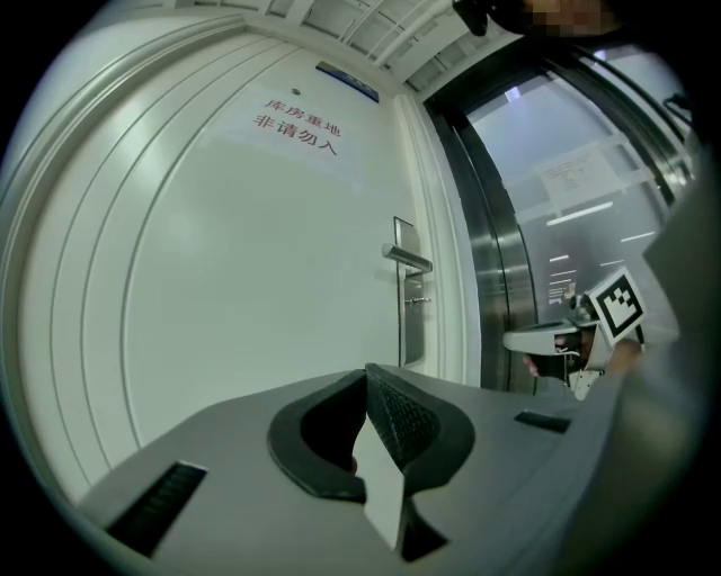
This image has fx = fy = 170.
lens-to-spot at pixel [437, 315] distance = 36.5 cm
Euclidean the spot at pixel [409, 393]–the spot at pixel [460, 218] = 67.8 cm
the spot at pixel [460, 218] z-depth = 56.9 cm
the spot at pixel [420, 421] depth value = 6.0 cm
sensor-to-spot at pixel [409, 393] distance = 7.2 cm
